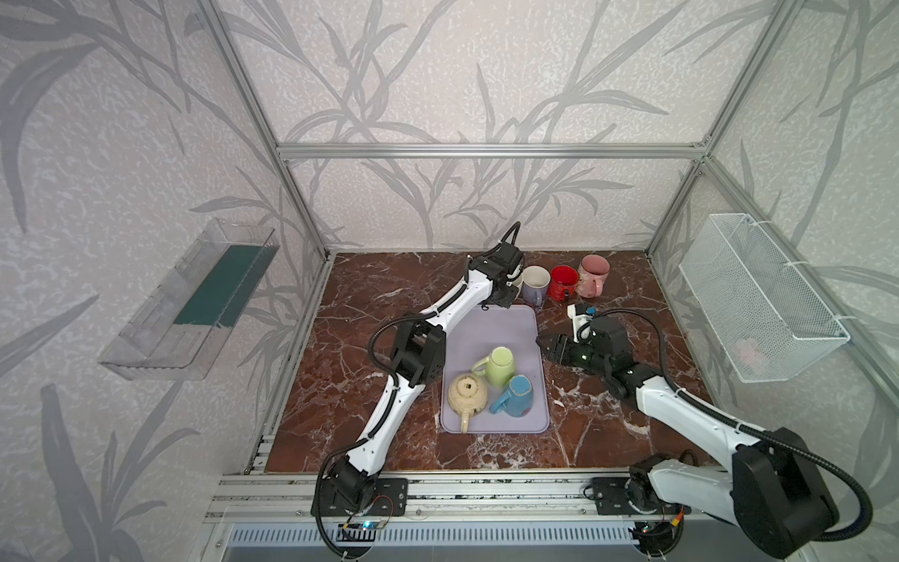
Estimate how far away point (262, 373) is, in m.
0.938
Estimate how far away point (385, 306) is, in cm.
109.7
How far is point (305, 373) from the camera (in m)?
0.947
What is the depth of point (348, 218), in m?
1.168
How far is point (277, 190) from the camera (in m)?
1.013
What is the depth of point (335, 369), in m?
0.957
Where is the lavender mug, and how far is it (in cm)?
(534, 284), 110.3 cm
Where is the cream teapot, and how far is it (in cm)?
(467, 395), 81.2 cm
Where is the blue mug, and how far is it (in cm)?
(518, 400), 80.2 cm
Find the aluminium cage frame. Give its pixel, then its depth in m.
(287, 153), 0.961 m
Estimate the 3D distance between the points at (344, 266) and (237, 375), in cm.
48.1
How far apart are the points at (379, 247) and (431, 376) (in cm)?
73.5
